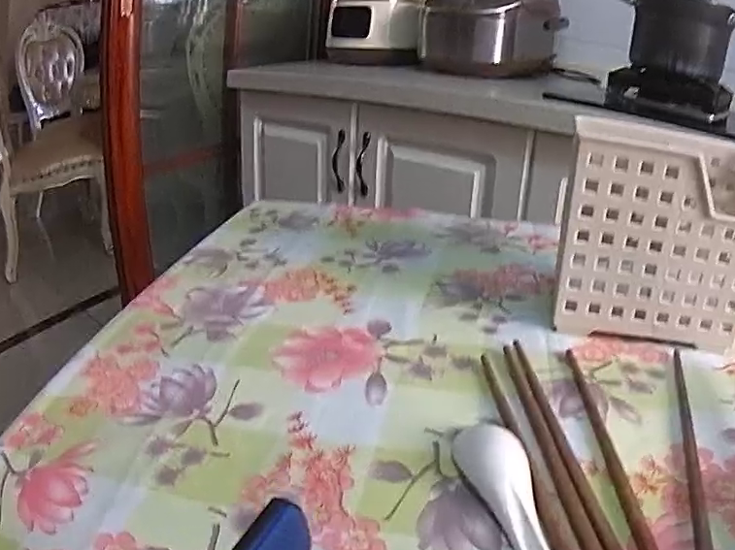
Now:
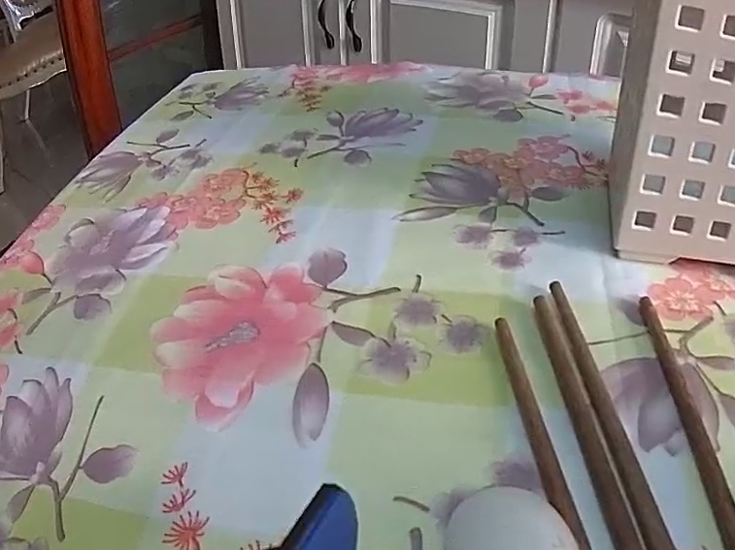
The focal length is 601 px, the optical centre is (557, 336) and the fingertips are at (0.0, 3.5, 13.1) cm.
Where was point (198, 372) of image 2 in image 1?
[304, 372]
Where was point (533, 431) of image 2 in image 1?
[500, 406]
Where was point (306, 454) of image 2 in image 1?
[374, 411]
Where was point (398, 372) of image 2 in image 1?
[425, 378]
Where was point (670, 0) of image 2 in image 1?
[579, 175]
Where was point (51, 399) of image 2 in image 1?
[199, 380]
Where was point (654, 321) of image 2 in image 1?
[574, 361]
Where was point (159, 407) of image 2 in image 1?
[280, 386]
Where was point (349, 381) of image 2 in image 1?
[396, 380]
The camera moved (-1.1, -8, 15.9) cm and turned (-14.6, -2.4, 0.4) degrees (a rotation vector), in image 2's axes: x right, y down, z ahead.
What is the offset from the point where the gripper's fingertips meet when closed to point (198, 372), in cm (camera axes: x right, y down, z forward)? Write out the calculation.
Same point in image 1: (304, 372)
Lens distortion: large, but it has little effect on this depth
Corrected for the turn = (304, 372) rotated by (14.6, 2.4, -0.4) degrees = (329, 220)
Shift in y = 220 - 372 = -152 px
Pixels from centre = 220 - 336 = -116 px
Depth = (focal length · move down - pixels from centre · move ahead) / shift = (601 · (-8) - (-116) · 15.9) / (-152) = (-4808 - (-1844.4)) / (-152) = -2963.6 / (-152) = 19.5 cm
Right of the camera ≈ -13.4 cm
Down from the camera ≈ 1.4 cm
Offset = (right, down, depth) - fingertips = (-13.4, 1.4, 19.5) - (0.0, 3.5, 13.1) = (-13.4, -2.1, 6.4) cm
Is that point where the fingertips would close? no
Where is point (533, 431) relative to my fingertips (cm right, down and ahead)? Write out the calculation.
Same point in image 1: (500, 406)
Lens distortion: small
Corrected for the turn = (500, 406) rotated by (14.6, 2.4, -0.4) degrees = (525, 252)
Shift in y = 252 - 431 = -179 px
Pixels from centre = 252 - 336 = -84 px
Depth = (focal length · move down - pixels from centre · move ahead) / shift = (601 · (-8) - (-84) · 15.9) / (-179) = (-4808 - (-1335.6)) / (-179) = -3472.4 / (-179) = 19.4 cm
Right of the camera = (x - centre x) · depth / focal length = (533 - 557) · 19.4 / 601 = -0.8 cm
Down from the camera = (y - centre y) · depth / focal length = (431 - 336) · 19.4 / 601 = 3.1 cm
Offset = (right, down, depth) - fingertips = (-0.8, 3.1, 19.4) - (0.0, 3.5, 13.1) = (-0.8, -0.4, 6.3) cm
Is that point where the fingertips would close? no
